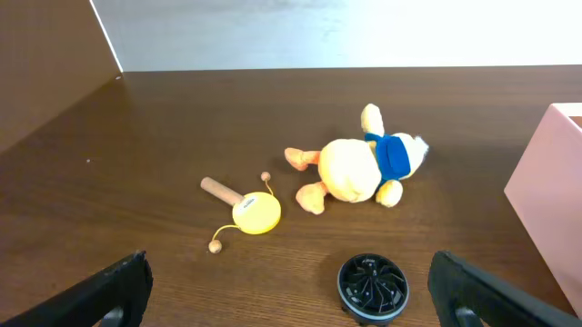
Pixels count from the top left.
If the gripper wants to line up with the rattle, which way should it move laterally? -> Left.
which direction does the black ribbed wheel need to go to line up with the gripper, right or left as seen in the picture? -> Left.
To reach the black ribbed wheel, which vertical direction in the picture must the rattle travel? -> Down.
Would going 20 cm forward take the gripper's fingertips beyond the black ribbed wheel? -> Yes.
